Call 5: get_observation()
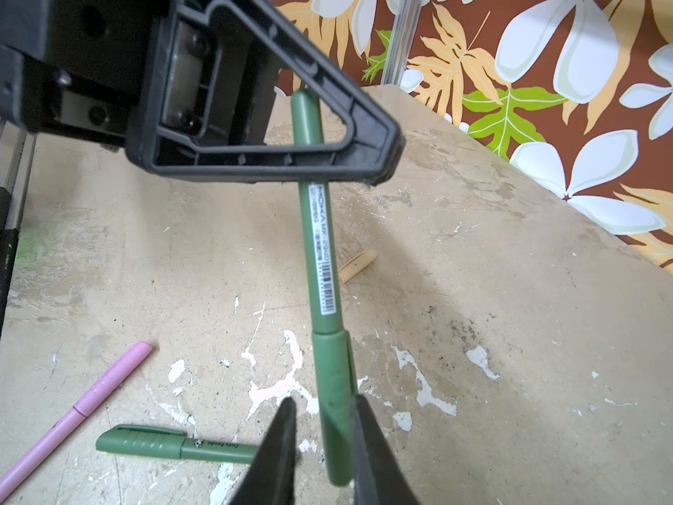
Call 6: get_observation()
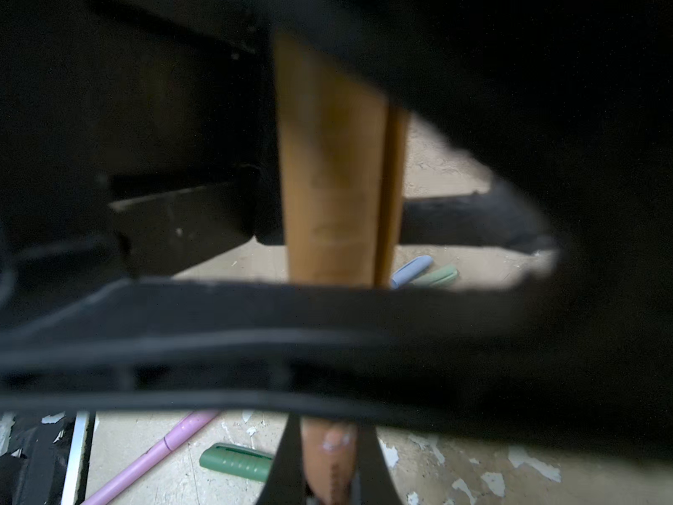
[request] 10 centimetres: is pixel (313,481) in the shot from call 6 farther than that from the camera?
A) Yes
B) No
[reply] B
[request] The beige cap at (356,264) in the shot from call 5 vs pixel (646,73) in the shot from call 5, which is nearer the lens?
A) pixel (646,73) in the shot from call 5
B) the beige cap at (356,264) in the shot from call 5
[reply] B
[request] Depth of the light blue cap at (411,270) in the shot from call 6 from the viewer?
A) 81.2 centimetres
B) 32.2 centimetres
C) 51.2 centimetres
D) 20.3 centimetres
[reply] B
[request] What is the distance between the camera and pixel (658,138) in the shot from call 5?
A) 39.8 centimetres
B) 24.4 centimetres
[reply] A
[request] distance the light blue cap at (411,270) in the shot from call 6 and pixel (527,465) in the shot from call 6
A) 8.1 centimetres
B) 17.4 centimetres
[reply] B
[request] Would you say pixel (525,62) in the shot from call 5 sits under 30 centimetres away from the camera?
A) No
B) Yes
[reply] A
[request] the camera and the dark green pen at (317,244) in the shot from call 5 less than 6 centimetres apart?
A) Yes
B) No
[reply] B
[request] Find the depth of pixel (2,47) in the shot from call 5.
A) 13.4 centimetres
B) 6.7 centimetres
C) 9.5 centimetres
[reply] B
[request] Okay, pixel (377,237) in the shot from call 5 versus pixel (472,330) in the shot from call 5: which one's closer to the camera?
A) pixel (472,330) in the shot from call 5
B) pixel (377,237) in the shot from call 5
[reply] A
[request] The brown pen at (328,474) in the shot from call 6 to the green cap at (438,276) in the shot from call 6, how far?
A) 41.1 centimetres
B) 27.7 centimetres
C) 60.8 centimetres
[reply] B
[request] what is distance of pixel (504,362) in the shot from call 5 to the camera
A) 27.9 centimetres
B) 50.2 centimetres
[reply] A
